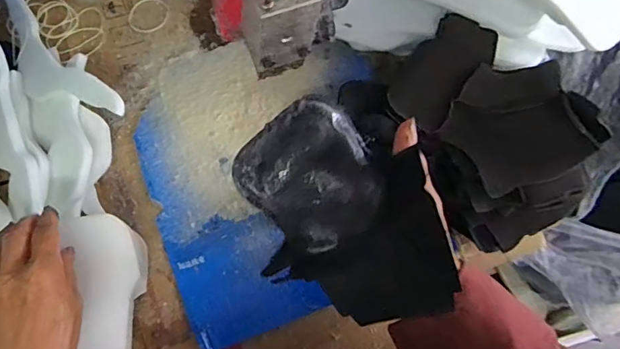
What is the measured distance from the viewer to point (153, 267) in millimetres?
496

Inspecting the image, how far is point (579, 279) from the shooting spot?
33.97 inches

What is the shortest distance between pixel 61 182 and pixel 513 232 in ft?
1.531

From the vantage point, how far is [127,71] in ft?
1.819

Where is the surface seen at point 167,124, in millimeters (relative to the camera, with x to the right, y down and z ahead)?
(-166, -58, 535)

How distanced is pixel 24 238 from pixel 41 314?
76 millimetres

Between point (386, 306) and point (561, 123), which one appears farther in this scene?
point (561, 123)

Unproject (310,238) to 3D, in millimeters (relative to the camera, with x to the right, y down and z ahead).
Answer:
(-2, 51, 387)

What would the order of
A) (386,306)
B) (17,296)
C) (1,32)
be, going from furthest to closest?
(1,32) → (386,306) → (17,296)

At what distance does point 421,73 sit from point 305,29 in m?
0.295

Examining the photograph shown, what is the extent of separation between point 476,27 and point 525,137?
125 mm

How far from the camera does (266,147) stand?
1.196 ft

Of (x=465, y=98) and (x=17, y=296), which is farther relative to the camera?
(x=465, y=98)

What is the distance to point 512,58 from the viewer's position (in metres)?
0.566

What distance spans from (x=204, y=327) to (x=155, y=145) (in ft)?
0.685

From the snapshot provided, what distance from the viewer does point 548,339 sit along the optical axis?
390mm

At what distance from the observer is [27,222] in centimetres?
38.3

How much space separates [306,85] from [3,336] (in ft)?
1.325

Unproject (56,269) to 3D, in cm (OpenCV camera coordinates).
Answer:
(-20.1, 7.5, 35.3)

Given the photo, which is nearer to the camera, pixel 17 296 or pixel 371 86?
pixel 17 296

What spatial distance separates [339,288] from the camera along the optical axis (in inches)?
15.46

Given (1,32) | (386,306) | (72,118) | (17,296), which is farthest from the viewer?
(1,32)

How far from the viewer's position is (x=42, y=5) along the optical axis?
554 millimetres
